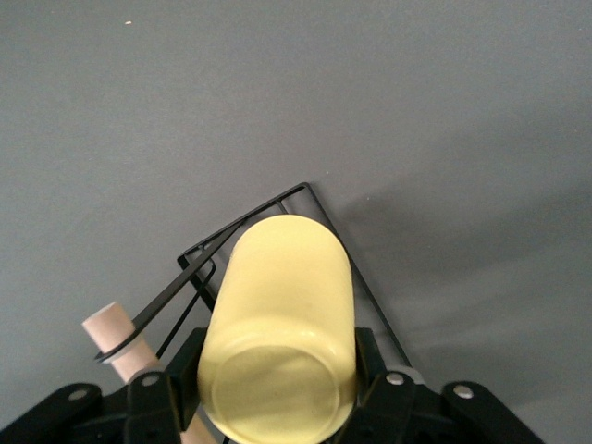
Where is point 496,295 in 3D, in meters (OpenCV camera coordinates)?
(0.165, 0.060, 0.296)

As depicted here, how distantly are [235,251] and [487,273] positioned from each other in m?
0.219

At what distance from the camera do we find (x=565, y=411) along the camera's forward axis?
0.316 metres

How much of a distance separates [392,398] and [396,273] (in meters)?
0.204

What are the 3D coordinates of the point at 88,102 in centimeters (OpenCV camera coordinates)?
(-17.3, -10.0, 29.3)

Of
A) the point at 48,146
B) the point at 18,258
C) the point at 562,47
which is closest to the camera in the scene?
the point at 562,47

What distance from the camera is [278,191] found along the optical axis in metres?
0.294

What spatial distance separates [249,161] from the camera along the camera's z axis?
290 mm

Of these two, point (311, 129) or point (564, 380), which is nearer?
point (311, 129)

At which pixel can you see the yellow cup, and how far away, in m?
[282, 333], 0.117 m

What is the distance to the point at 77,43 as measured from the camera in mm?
282

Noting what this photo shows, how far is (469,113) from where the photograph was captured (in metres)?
0.262

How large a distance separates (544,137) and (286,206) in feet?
0.657

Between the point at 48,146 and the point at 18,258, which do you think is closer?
the point at 48,146

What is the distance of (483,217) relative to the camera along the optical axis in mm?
281

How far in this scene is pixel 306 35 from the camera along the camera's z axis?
0.857ft

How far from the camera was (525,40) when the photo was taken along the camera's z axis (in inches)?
9.69

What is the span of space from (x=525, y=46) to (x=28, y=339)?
51.2 centimetres
